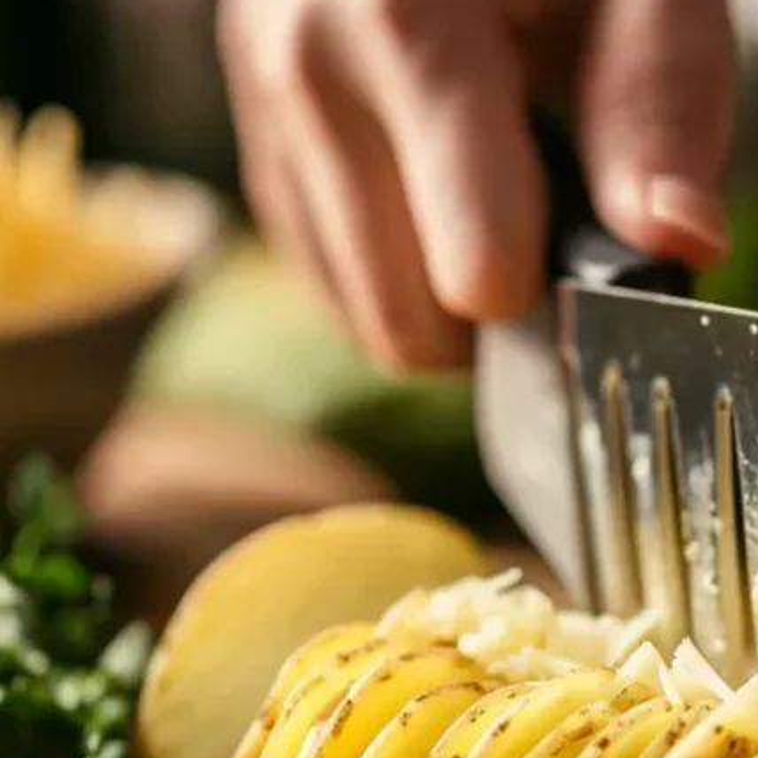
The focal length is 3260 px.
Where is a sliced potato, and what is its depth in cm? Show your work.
Location: (277, 620)
Edges: (135, 737), (422, 509)
Size in pixels = sqrt((422 - 135)**2 + (737 - 509)**2) = 367 px
Real size ~ 5.4 cm
Distance from the camera = focal length * real size / size in pixels = 3260 * 5.4 / 367 = 48.0 cm
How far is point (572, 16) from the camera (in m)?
0.545
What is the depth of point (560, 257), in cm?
50.4
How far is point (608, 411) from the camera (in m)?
0.479
